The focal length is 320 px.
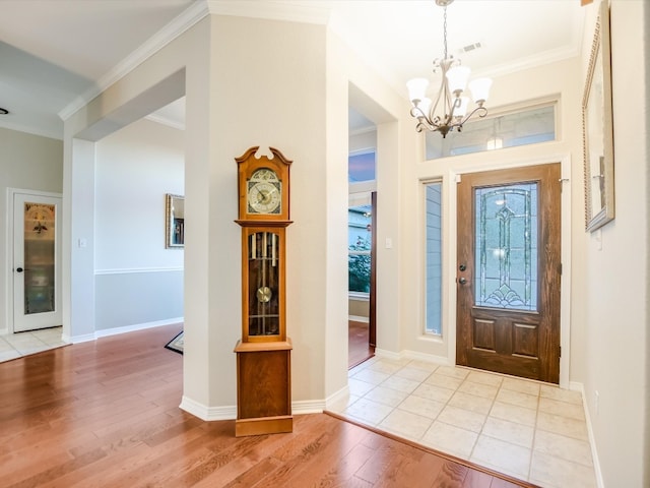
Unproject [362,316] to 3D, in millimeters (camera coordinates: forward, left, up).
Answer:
(5566, -638, -1250)

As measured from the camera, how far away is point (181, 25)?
2543mm

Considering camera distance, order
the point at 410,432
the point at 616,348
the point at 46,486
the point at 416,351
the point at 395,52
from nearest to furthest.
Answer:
1. the point at 616,348
2. the point at 46,486
3. the point at 410,432
4. the point at 395,52
5. the point at 416,351

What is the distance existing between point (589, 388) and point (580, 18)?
9.00 feet

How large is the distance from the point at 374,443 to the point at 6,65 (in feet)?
15.4

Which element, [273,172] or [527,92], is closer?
[273,172]

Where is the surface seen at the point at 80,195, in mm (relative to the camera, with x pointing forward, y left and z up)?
(4172, 3152, 622)

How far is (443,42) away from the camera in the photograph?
2.81 m

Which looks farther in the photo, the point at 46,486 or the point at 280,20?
the point at 280,20

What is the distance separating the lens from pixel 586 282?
2.59 metres

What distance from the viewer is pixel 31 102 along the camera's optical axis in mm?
3959

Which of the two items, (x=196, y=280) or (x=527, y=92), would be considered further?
(x=527, y=92)

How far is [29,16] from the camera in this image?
253 centimetres

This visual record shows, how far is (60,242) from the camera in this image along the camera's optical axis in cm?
510

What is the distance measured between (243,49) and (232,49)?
79 millimetres

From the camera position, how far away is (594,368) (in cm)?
199

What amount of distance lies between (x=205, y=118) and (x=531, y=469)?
2992mm

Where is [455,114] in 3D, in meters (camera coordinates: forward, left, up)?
(2.35, -0.95, 0.94)

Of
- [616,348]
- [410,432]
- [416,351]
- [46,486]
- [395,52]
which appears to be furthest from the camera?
[416,351]

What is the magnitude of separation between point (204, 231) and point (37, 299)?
436 centimetres

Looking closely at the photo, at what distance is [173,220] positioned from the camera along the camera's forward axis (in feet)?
16.9

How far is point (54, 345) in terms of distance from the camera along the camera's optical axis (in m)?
4.02

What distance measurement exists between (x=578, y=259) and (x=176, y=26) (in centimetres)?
385
